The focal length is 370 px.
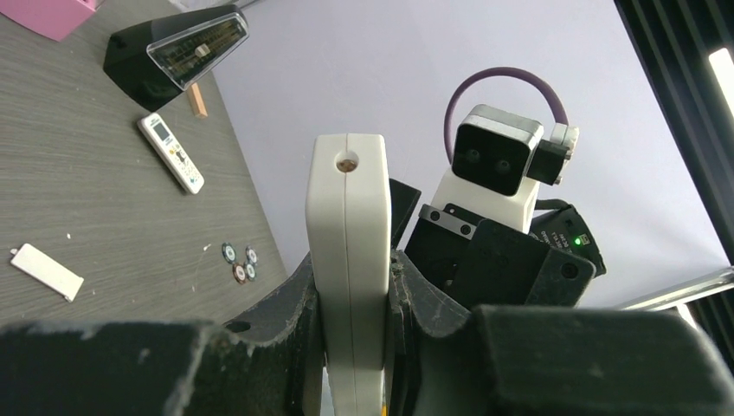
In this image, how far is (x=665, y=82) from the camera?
2.077m

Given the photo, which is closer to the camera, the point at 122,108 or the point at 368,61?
the point at 122,108

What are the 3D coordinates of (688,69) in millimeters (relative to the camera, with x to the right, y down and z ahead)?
(1742, -754, 2005)

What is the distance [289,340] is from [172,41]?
596mm

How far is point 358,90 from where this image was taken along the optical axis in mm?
898

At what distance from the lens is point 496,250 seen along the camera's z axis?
0.668ft

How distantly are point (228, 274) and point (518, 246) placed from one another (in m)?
0.550

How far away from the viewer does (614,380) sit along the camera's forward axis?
3.1 cm

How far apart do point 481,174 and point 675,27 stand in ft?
8.433

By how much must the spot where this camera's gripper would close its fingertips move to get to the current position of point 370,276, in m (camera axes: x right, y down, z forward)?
(0.004, -0.001, -0.055)

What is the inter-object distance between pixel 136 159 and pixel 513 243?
521 mm

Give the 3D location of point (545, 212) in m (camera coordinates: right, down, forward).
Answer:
(0.135, 0.003, 0.282)

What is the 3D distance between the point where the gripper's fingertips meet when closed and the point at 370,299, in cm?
5.0

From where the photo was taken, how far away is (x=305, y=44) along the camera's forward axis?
91.5 centimetres

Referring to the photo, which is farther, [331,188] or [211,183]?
[211,183]

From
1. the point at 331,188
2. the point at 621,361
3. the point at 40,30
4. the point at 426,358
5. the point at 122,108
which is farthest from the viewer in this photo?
the point at 122,108

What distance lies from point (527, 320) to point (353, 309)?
7.1cm

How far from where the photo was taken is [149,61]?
531mm

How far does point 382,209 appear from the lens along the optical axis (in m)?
0.084

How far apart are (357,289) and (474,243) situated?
128mm

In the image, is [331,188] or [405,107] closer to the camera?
[331,188]

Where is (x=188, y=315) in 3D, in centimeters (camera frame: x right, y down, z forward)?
(-24.1, 14.4, 50.2)

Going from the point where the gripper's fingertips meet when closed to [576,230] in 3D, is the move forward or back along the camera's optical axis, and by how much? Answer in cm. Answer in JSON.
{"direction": "forward", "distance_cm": 11.2}

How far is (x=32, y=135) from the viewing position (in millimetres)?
380

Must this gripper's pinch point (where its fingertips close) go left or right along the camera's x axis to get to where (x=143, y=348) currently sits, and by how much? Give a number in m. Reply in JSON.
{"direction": "left", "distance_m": 0.016}

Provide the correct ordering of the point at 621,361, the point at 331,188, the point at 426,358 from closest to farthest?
the point at 621,361
the point at 426,358
the point at 331,188

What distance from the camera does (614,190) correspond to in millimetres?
832
